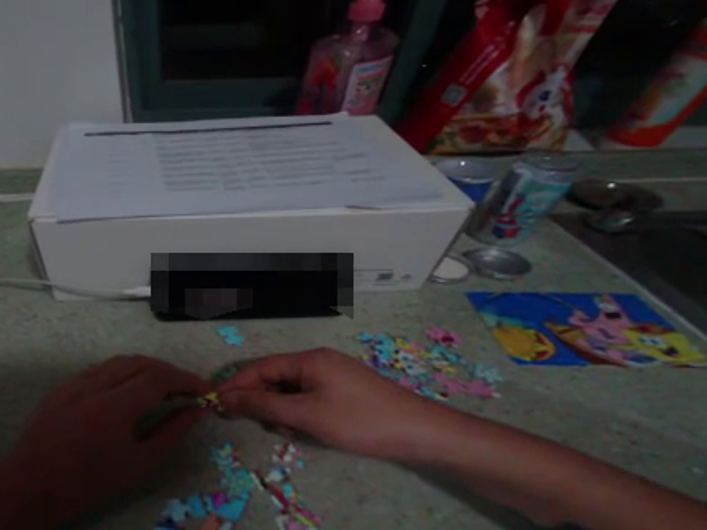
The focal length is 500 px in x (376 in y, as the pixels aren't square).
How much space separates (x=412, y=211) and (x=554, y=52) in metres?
0.313

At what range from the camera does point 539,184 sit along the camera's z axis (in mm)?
569

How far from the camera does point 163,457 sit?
28.8 centimetres

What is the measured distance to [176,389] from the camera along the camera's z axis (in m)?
0.294

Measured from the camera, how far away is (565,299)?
0.558 m

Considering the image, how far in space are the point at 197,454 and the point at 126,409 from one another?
0.256ft

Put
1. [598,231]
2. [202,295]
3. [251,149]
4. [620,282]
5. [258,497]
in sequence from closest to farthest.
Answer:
[258,497]
[251,149]
[202,295]
[620,282]
[598,231]

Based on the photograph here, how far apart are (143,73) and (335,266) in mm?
425

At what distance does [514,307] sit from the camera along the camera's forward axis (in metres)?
0.534

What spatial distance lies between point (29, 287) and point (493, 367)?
408mm

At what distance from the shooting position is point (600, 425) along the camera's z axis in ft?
1.429

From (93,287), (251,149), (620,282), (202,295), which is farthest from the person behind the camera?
(620,282)

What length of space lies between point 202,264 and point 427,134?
1.348ft

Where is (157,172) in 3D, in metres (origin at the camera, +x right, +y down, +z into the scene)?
(-0.163, -0.108, 0.410)

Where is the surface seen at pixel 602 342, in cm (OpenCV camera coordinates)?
(18.8, 8.4, 51.7)

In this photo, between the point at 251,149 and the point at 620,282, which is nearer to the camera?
the point at 251,149

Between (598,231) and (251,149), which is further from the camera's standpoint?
(598,231)

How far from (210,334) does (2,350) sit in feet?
0.578

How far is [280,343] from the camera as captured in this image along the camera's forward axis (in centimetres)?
43.1

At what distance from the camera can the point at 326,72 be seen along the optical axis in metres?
0.569

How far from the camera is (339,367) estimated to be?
313 mm

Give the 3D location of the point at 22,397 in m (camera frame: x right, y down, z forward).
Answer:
(-0.237, 0.134, 0.318)
